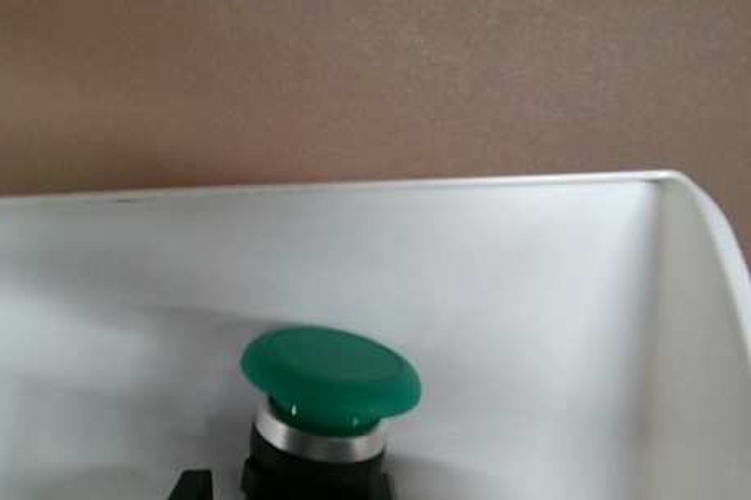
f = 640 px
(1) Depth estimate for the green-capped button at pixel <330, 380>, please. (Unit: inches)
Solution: 5.4 in.
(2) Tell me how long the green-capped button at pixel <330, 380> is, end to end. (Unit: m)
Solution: 0.038 m.
